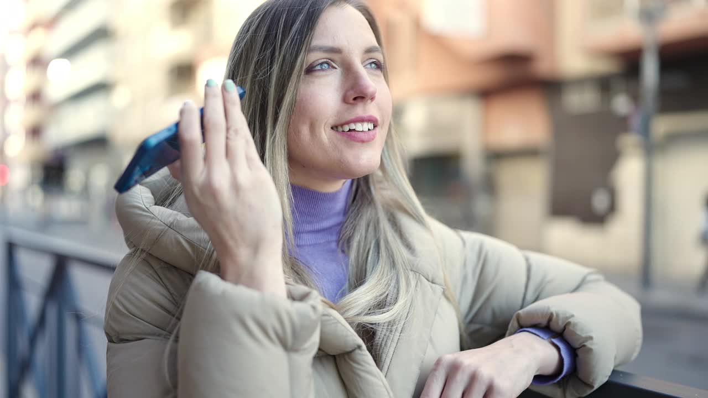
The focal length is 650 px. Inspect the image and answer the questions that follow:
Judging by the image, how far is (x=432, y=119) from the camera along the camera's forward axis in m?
17.2

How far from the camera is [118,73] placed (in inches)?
1253

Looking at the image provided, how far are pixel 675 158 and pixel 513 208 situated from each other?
448cm

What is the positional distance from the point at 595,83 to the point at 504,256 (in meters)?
13.1

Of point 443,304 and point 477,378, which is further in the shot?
point 443,304

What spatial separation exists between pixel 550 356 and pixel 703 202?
12.1 m

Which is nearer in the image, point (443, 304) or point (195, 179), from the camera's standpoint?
point (195, 179)

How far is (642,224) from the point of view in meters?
12.9

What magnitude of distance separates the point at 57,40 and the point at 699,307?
42407 millimetres

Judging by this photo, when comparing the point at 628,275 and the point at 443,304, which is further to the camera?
the point at 628,275

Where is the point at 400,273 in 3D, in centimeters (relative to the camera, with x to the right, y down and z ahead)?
(11, 18, 158)

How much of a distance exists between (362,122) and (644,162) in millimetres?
12720

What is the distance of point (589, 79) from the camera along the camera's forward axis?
13.9 m

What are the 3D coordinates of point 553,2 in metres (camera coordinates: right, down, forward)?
(4.46, -4.39, 14.49)

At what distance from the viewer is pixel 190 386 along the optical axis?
3.71 ft

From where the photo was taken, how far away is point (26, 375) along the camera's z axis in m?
3.68

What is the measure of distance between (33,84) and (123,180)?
64467 millimetres

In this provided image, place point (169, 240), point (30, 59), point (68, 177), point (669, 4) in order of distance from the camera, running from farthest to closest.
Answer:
point (30, 59) > point (68, 177) > point (669, 4) > point (169, 240)

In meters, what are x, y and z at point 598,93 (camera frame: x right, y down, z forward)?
(5.16, -2.23, 13.72)

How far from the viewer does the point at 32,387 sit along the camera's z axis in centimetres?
359

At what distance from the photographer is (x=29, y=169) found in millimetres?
55094

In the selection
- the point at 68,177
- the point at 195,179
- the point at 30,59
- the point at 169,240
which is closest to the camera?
the point at 195,179

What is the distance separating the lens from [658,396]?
121cm
